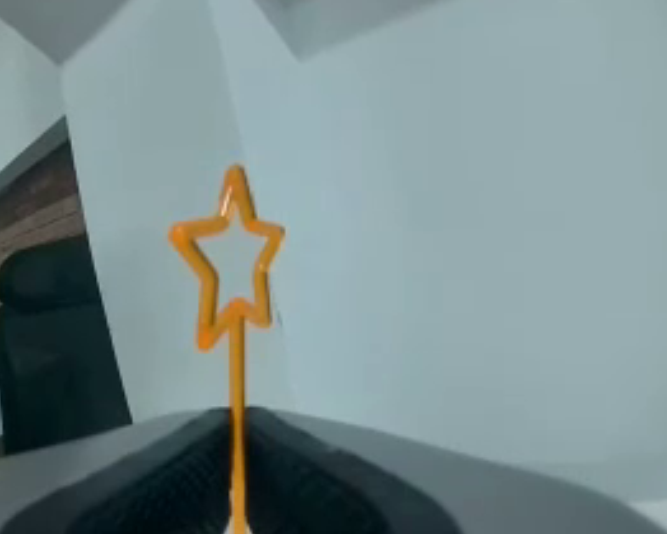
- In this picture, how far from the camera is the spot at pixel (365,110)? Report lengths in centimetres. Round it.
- ~52 centimetres
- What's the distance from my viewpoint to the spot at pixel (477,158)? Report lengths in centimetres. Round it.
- ~48 centimetres
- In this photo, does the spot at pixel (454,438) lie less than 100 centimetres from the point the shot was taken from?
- Yes
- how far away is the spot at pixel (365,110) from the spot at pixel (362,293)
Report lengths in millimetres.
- ~264 millimetres
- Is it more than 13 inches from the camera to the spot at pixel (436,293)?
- Yes
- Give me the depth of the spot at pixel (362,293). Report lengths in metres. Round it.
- ~0.58 metres
